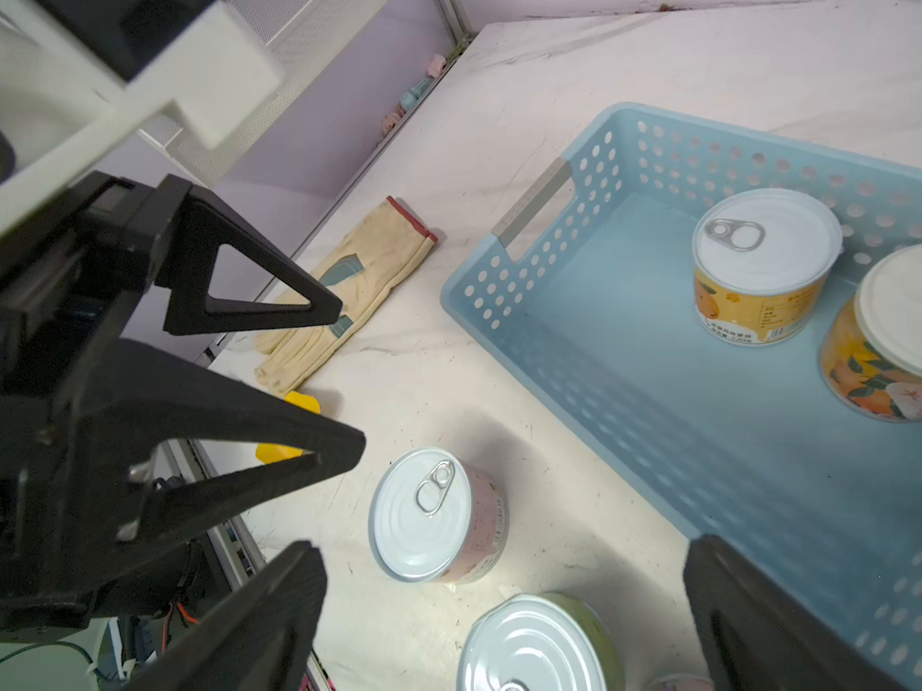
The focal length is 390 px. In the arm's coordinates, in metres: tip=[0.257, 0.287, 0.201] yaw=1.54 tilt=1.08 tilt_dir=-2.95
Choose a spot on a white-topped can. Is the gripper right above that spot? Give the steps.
White-topped can: at (439, 505)
Spot straight below the gripper: (613, 587)
Gap right in the image ≈ -0.091 m
Gap up in the image ≈ 0.039 m
Image right, in the arm's axes = (cos(yaw), sin(yaw)) = (cos(1.54), sin(1.54)) = (0.031, 1.000)
Image up, in the arm's axes = (-sin(yaw), cos(yaw)) = (-1.000, 0.031)
Move = gap right × image right + gap up × image up = -0.091 × (0.031, 1.000) + 0.039 × (-1.000, 0.031) = (-0.042, -0.090) m
New position = tip + move = (0.257, 0.287) + (-0.042, -0.090) = (0.215, 0.197) m
Distance to move = √((-0.042)² + (-0.090)²) = 0.099 m
Lined up (within 0.02 m)? 0.099 ≥ 0.02, so no
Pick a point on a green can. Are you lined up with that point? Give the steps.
Green can: at (539, 644)
Spot straight below the gripper: (613, 587)
Gap right in the image ≈ -0.030 m
Gap up in the image ≈ -0.024 m
Image right, in the arm's axes = (cos(yaw), sin(yaw)) = (cos(1.54), sin(1.54)) = (0.031, 1.000)
Image up, in the arm's axes = (-sin(yaw), cos(yaw)) = (-1.000, 0.031)
Move = gap right × image right + gap up × image up = -0.030 × (0.031, 1.000) + (-0.024) × (-1.000, 0.031) = (0.023, -0.031) m
New position = tip + move = (0.257, 0.287) + (0.023, -0.031) = (0.280, 0.256) m
Distance to move = √(0.023² + (-0.031)²) = 0.039 m
Lined up (within 0.02 m)? 0.039 ≥ 0.02, so no
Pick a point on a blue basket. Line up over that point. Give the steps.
Blue basket: at (858, 505)
Spot straight below the gripper: (613, 587)
Gap right in the image ≈ 0.138 m
Gap up in the image ≈ 0.035 m
Image right, in the arm's axes = (cos(yaw), sin(yaw)) = (cos(1.54), sin(1.54)) = (0.031, 1.000)
Image up, in the arm's axes = (-sin(yaw), cos(yaw)) = (-1.000, 0.031)
Move = gap right × image right + gap up × image up = 0.138 × (0.031, 1.000) + 0.035 × (-1.000, 0.031) = (-0.031, 0.139) m
New position = tip + move = (0.257, 0.287) + (-0.031, 0.139) = (0.226, 0.426) m
Distance to move = √((-0.031)² + 0.139²) = 0.142 m
Lined up before moving (within 0.02 m)? 0.142 ≥ 0.02, so no
